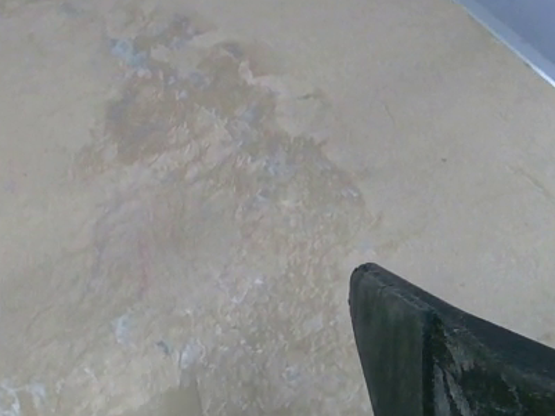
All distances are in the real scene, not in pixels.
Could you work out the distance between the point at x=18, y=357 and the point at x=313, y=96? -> 16.7 centimetres
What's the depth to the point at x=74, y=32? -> 29.0 centimetres
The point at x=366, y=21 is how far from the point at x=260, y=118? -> 7.8 centimetres
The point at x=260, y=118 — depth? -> 27.0 centimetres
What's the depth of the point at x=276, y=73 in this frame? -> 28.3 centimetres
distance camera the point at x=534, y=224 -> 25.2 centimetres
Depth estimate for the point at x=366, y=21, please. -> 30.3 centimetres
